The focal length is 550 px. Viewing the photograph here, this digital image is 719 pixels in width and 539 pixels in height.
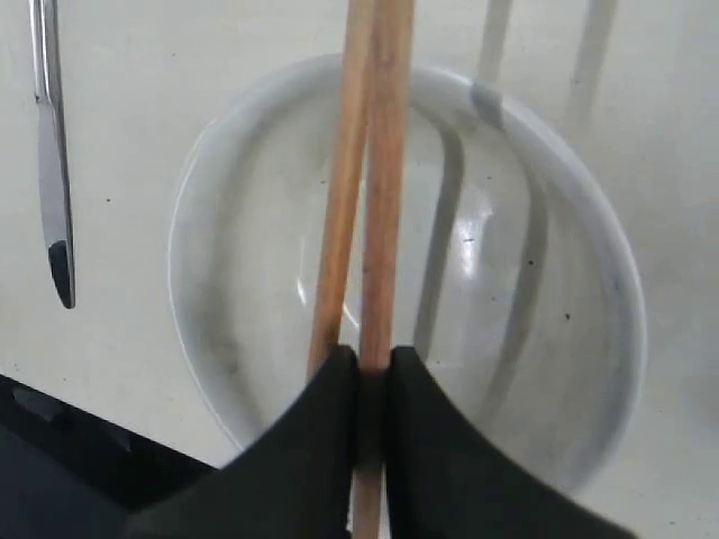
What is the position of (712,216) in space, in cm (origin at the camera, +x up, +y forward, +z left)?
(0.8, 14.7, -9.3)

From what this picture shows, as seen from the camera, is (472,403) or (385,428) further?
(472,403)

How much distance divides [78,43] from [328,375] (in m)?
0.20

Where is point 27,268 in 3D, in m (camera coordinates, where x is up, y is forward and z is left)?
(-0.011, 0.286, 0.169)

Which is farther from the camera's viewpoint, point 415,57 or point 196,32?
point 196,32

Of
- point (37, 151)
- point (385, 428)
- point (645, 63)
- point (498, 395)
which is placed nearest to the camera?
point (385, 428)

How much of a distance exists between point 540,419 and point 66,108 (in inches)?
8.97

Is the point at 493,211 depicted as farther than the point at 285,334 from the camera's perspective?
No

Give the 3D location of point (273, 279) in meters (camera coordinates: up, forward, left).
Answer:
(-0.011, 0.184, 0.028)

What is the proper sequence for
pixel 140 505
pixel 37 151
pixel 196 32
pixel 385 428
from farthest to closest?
pixel 140 505 → pixel 37 151 → pixel 196 32 → pixel 385 428

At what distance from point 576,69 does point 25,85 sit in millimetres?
235

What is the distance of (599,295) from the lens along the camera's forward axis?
129 mm

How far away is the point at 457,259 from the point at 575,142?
4.8cm

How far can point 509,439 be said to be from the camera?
0.15 metres

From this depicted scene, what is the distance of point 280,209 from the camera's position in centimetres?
17.8

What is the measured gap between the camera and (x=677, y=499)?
0.17 metres

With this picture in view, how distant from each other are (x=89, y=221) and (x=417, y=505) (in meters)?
0.24

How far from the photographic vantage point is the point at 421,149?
16.7cm

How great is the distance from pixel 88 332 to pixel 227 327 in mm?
139

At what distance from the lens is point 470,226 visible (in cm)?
16.9

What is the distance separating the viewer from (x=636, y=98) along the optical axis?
14.8cm

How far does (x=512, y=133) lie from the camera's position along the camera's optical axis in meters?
0.12

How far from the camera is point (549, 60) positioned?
0.15 m
